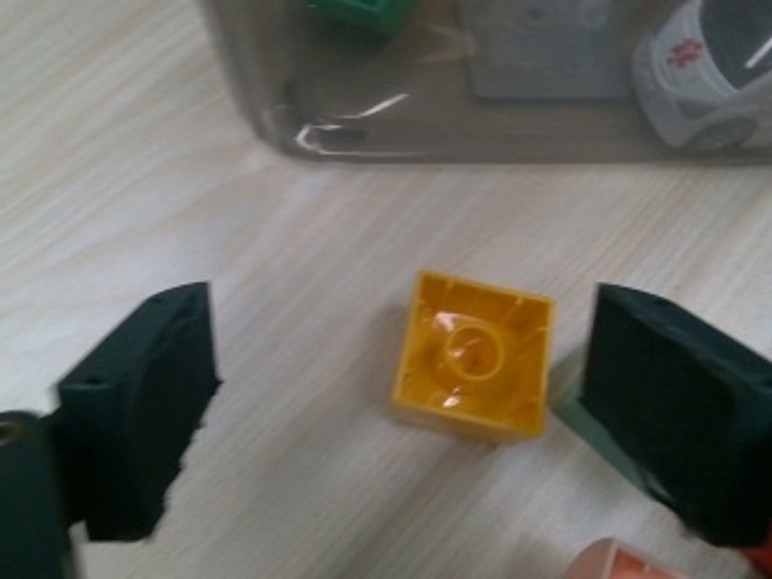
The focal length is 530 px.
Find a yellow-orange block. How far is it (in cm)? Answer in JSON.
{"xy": [469, 389], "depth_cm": 11.6}
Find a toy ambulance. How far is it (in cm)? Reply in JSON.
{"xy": [751, 66], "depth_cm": 13.9}
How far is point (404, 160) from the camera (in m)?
0.16
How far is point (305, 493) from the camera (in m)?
0.12
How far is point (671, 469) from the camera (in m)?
0.08
